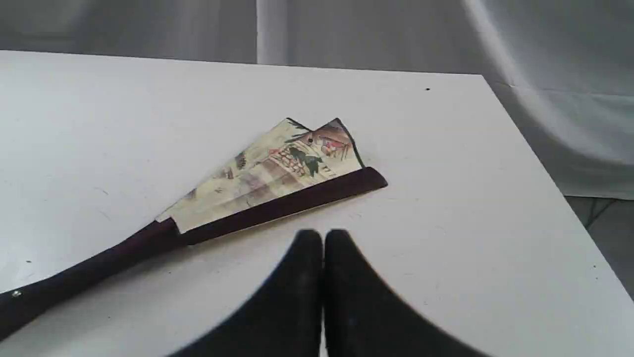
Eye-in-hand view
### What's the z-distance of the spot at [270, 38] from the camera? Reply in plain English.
Estimated at 1.216 meters.

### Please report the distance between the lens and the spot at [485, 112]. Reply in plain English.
It's roughly 0.578 meters from the lens.

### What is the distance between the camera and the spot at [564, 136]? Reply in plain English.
I'd estimate 1.191 meters.

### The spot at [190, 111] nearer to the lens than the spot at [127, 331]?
No

